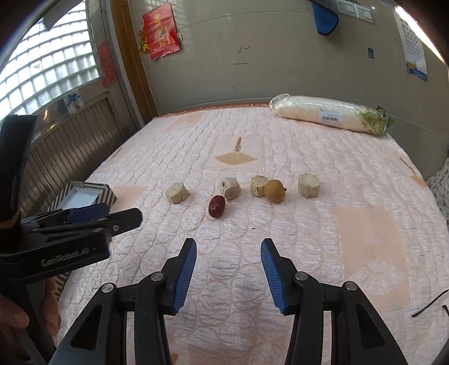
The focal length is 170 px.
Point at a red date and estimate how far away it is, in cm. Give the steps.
Position in the image: (217, 206)
Opposite edges: (213, 217), (220, 195)
Size in pixels = √((220 − 213)² + (217 − 195)²) = 23 px
True size ≈ 2.8 cm
Depth = focal length × true size ÷ size in pixels = 170 × 2.8 ÷ 23 = 20.7 cm
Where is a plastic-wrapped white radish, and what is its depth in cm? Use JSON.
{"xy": [328, 114], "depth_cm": 31.2}
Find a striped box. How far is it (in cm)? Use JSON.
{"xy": [84, 194], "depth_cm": 31.4}
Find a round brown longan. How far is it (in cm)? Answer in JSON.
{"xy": [274, 191], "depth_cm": 19.9}
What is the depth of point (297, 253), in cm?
15.8
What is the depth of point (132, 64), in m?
0.527
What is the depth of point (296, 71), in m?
0.492
